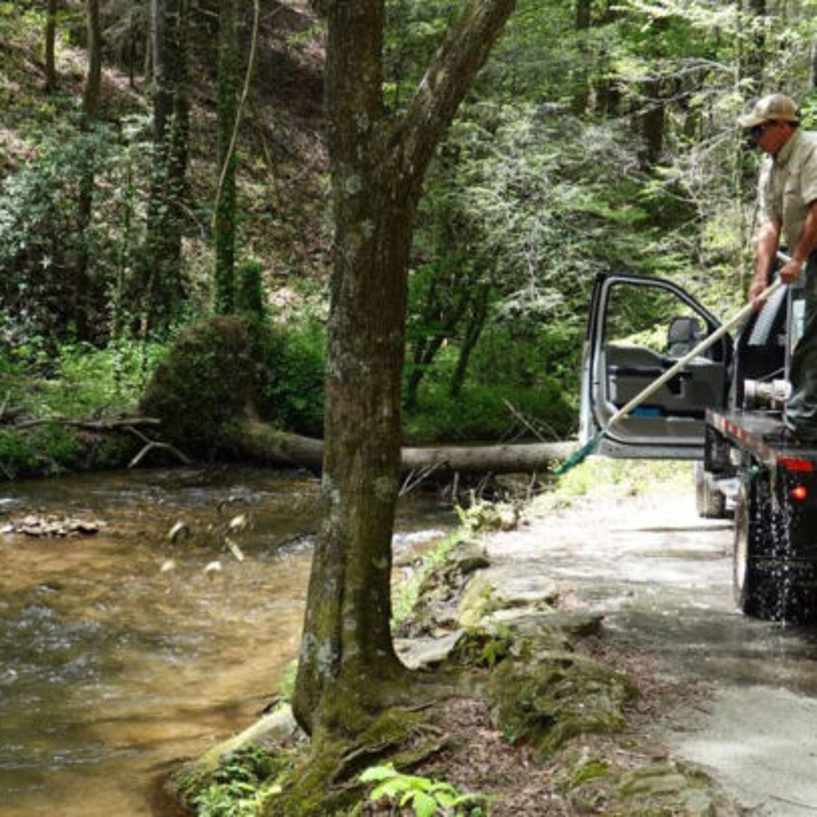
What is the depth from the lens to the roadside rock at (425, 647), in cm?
573.8
